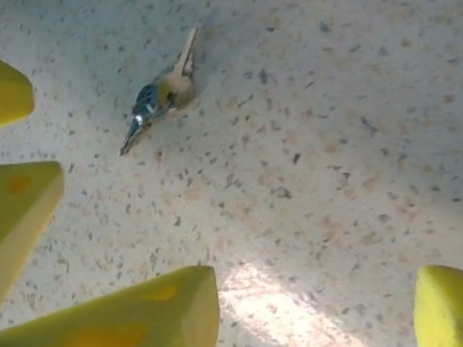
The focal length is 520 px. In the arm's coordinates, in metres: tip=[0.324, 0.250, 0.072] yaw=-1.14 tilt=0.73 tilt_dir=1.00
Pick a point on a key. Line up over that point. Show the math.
Key: at (159, 96)
Spot straight below the gripper: (409, 245)
Error right in the image ~ -0.090 m
Error up in the image ~ 0.048 m
Image right, in the arm's axes = (cos(yaw), sin(yaw)) = (cos(-1.14), sin(-1.14)) = (0.418, -0.909)
Image up, in the arm's axes = (-sin(yaw), cos(yaw)) = (0.909, 0.418)
Move = error right * image right + error up * image up = -0.090 * (0.418, -0.909) + 0.048 * (0.909, 0.418) = (0.006, 0.102) m
Target = tip + move = (0.324, 0.250) + (0.006, 0.102) = (0.330, 0.352) m
Distance to move = sqrt(0.006**2 + 0.102**2) = 0.102 m
Lined up before the move (within 0.02 m)? 0.102 >= 0.02, so no
